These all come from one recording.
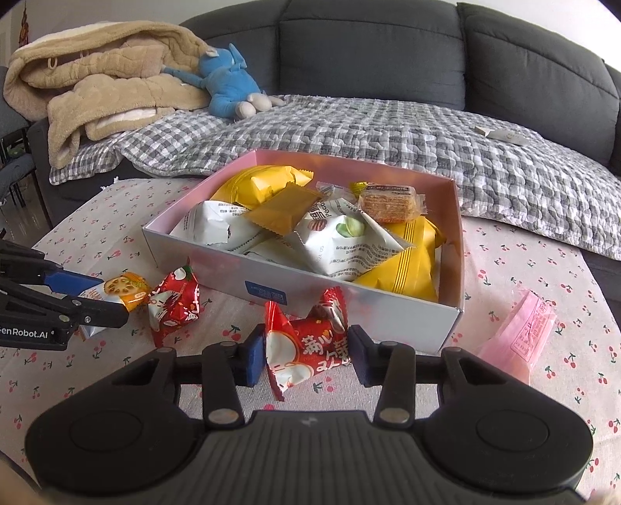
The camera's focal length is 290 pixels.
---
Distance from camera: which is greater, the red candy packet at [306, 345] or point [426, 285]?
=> point [426, 285]
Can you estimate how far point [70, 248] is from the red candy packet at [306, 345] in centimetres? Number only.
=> 35.9
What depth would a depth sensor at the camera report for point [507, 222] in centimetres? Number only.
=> 27.9
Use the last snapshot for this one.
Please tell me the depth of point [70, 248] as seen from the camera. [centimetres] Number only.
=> 28.8
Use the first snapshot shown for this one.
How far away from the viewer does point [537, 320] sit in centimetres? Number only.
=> 15.2
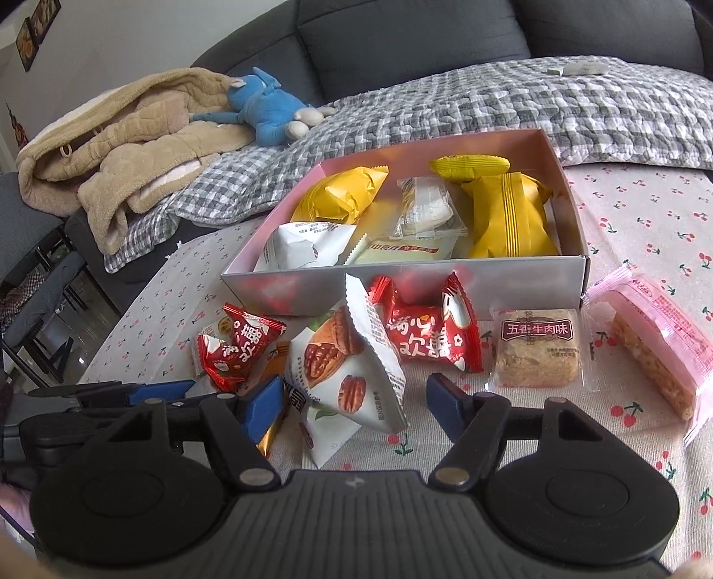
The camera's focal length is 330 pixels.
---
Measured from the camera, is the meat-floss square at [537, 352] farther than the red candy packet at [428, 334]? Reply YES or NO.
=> NO
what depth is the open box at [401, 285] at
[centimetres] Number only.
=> 17.9
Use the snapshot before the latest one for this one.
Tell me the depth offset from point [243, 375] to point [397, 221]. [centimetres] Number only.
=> 11.5
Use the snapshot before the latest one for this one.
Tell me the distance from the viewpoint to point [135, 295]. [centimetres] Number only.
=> 18.9
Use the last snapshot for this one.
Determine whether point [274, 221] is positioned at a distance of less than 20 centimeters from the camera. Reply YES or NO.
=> NO
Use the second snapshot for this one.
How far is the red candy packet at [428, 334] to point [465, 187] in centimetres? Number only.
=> 14.4
